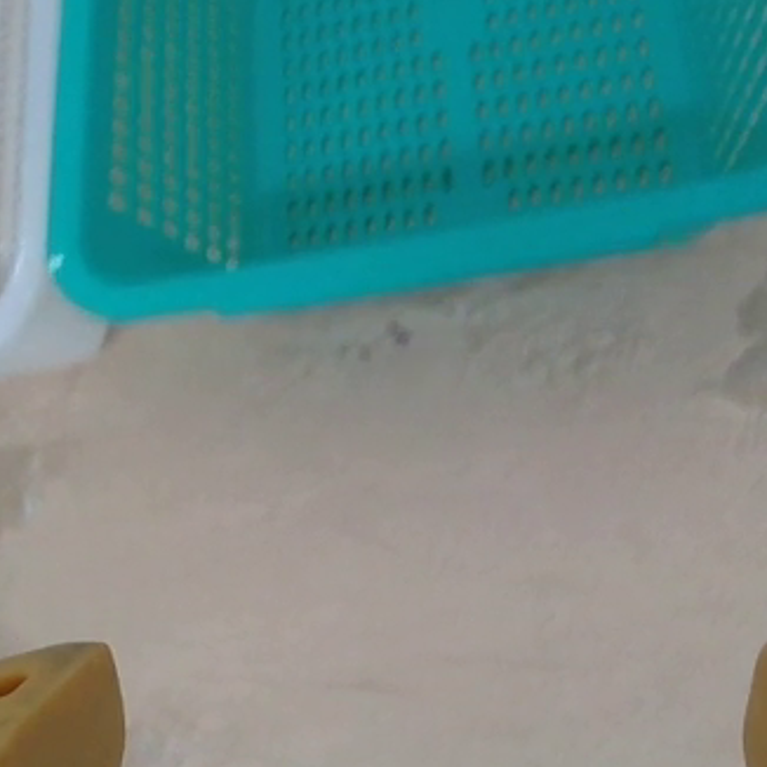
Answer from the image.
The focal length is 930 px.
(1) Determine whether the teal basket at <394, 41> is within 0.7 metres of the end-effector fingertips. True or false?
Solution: true
